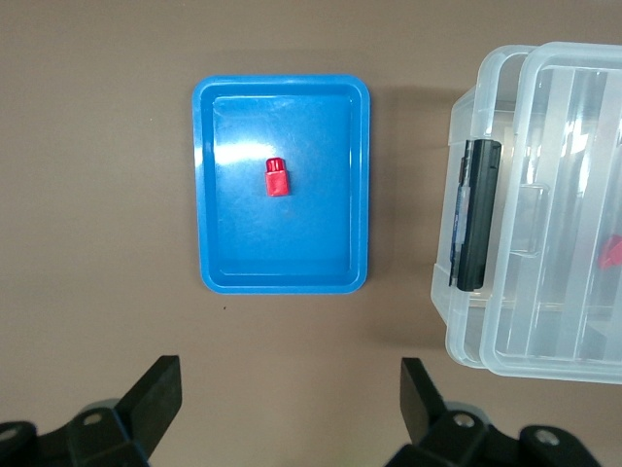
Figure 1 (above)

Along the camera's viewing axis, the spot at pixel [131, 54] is 22.4 inches out.
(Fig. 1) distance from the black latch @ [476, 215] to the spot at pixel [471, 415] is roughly 14.5 inches
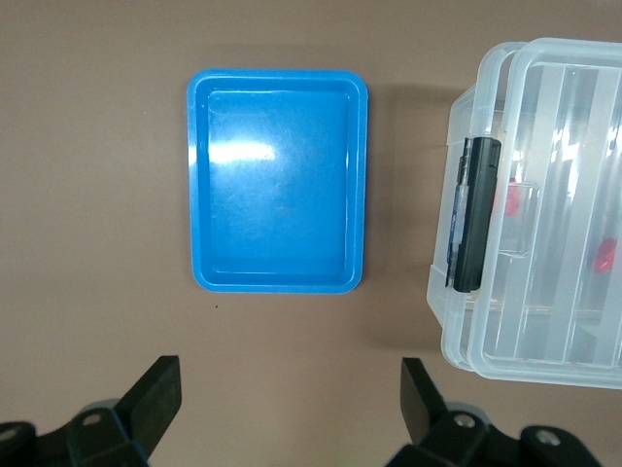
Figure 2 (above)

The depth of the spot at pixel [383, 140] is 23.0 inches.
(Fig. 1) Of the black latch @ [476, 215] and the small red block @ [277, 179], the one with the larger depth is the small red block.
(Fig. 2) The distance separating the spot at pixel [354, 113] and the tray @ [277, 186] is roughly 6.3 inches.
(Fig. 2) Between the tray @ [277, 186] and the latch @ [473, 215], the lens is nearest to the latch.
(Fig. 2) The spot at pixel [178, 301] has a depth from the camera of 24.4 inches.
